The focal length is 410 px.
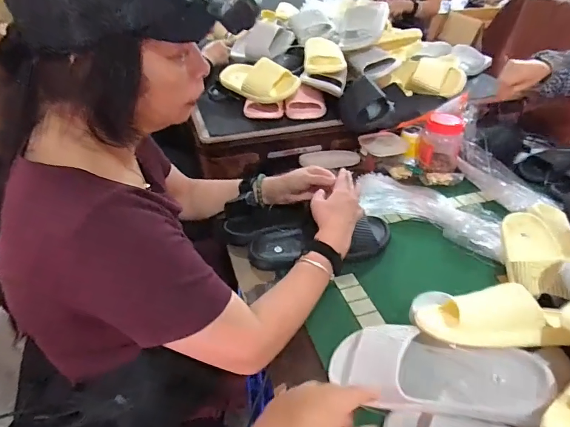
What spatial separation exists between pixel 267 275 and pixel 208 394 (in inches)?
8.52

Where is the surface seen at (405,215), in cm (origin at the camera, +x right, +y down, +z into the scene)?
(24.1, 0.3, 81.4)

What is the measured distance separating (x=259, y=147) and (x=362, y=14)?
471 millimetres

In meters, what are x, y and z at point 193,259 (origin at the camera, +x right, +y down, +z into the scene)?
(-0.121, 0.061, 0.537)

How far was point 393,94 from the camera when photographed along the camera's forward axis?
1014 mm

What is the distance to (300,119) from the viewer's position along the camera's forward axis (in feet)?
3.343

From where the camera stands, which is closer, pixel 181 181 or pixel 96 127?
pixel 96 127

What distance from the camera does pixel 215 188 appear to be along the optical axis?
2.844ft

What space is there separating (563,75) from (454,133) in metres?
0.354

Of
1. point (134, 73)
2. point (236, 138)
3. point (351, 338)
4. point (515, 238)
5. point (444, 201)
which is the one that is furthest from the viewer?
point (236, 138)

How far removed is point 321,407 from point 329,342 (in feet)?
0.992

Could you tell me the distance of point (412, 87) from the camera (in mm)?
1066

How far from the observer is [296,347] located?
590 mm

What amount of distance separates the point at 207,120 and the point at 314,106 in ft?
0.880

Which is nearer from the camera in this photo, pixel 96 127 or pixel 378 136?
pixel 96 127

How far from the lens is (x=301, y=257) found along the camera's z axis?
0.646 m

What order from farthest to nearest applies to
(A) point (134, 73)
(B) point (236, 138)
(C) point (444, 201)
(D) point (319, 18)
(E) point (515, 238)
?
(D) point (319, 18) → (B) point (236, 138) → (C) point (444, 201) → (E) point (515, 238) → (A) point (134, 73)

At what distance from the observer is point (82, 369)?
633 millimetres

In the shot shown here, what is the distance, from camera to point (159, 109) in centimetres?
53.6

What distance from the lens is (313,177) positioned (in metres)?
0.760

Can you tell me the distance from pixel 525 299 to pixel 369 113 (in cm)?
57.2

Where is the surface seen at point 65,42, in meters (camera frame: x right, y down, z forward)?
(-0.233, -0.182, 0.432)
